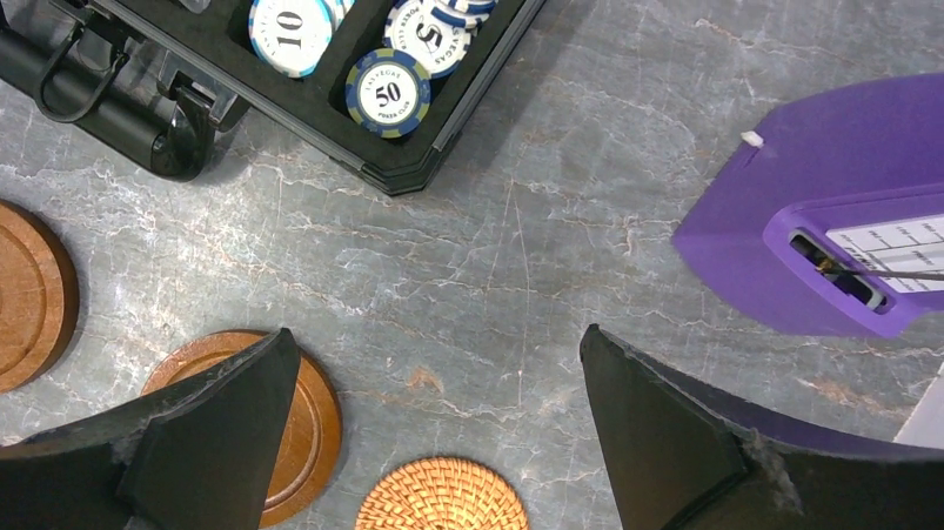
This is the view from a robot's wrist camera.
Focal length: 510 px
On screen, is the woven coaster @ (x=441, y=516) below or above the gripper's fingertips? below
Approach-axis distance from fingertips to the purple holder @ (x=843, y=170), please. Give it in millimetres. ~83 millimetres
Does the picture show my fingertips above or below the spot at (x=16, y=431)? above
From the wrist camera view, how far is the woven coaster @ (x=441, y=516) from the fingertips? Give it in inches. ~6.9 inches
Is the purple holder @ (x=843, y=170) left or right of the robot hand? right
